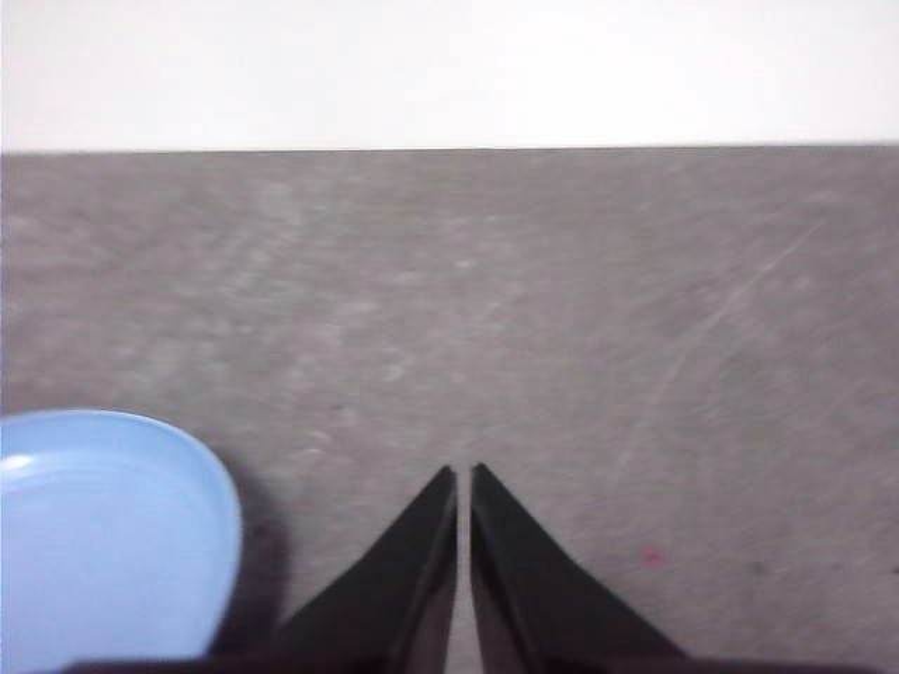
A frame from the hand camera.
Input: left/right distance from the fingertips to the blue plate @ (106, 539)
Answer in mm. Tell me briefly.
Output: Taken left-right from the claw, the blue plate @ (106, 539) is located 147 mm left.
Input: What depth would a depth sensor at the camera report for the blue plate @ (106, 539) in mm? Tell me briefly.
Output: From the lens, the blue plate @ (106, 539) is about 262 mm away.
